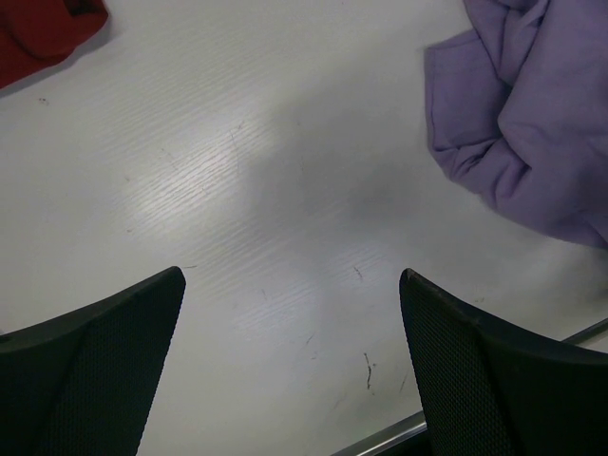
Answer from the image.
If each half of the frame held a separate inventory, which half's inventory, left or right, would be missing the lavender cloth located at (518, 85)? left
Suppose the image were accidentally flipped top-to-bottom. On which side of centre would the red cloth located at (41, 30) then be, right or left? left
